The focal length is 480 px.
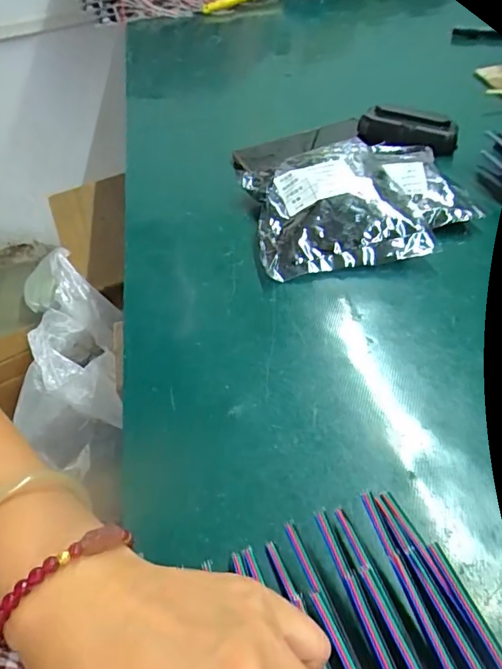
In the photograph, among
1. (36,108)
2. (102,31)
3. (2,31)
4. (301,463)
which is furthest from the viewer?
(36,108)

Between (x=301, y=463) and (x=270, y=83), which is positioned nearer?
(x=301, y=463)

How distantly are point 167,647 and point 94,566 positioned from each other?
0.160 feet

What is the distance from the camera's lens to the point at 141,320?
384 mm

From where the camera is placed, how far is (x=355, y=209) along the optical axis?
416 mm

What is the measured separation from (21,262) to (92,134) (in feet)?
1.79

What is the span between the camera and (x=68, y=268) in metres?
0.70

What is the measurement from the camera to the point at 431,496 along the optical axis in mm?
270

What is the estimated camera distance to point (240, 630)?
0.564ft

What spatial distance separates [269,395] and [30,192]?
1.47m

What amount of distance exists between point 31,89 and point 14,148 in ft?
0.67

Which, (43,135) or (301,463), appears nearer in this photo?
(301,463)

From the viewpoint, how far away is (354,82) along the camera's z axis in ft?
3.69

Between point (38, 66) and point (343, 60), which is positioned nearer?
point (343, 60)

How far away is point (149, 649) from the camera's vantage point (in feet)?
0.54

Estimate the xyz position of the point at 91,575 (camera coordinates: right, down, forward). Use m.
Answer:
(-0.064, 0.096, 0.193)

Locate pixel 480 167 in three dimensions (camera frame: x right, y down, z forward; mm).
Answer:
(235, -171, 496)

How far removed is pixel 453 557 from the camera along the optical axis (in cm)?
24.7

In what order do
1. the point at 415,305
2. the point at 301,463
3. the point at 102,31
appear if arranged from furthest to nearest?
1. the point at 102,31
2. the point at 415,305
3. the point at 301,463

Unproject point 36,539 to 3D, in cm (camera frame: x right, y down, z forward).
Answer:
(-8.7, 8.3, 19.7)

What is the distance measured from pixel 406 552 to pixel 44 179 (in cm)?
155.0

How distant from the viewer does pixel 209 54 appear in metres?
0.97
